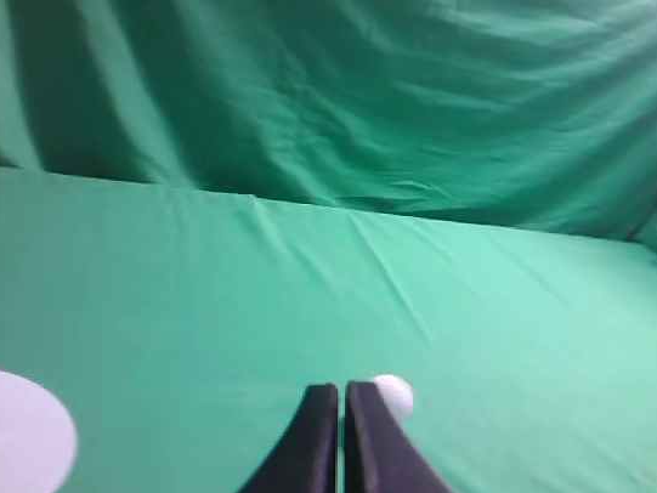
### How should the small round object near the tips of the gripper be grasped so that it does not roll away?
Centre the jaws around it and close gently.

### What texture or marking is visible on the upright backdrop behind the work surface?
The green backdrop is plain in colour and marked by folds and wrinkles.

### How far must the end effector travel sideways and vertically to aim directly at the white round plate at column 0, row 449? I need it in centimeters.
left 19.1 cm, down 14.2 cm

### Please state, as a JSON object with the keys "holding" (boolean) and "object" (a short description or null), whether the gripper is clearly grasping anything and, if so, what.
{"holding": false, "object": null}

